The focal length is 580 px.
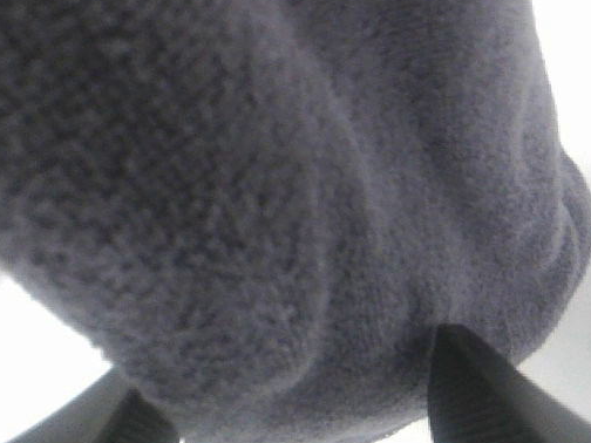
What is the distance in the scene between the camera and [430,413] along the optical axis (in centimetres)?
11.7

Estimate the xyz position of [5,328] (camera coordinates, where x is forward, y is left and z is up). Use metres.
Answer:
(0.341, 0.165, -0.061)

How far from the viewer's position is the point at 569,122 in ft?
0.83

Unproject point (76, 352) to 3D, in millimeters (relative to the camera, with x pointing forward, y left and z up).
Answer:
(312, 114, -68)

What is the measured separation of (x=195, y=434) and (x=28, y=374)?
26.8cm

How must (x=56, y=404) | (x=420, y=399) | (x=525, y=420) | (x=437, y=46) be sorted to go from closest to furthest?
(x=525, y=420) → (x=437, y=46) → (x=420, y=399) → (x=56, y=404)

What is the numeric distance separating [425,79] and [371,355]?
0.168 feet

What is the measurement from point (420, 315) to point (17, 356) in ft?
0.93

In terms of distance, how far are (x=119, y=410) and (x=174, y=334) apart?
0.062 feet

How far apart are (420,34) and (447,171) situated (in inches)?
1.10

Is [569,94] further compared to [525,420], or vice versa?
[569,94]

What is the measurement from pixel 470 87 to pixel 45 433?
0.09m

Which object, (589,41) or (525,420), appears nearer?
(525,420)

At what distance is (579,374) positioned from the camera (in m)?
0.21

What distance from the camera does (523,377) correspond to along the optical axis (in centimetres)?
9.5

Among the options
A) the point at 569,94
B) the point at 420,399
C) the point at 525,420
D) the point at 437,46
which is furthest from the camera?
the point at 569,94

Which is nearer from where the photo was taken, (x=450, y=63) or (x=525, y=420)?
(x=525, y=420)

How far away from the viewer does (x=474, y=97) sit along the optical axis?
0.11 metres

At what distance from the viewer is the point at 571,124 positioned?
25.2cm

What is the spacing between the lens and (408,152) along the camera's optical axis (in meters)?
0.11

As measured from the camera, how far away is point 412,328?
0.11 metres

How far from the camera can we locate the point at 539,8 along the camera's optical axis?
0.28m

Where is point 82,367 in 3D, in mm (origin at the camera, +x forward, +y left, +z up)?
(306, 109, -75)
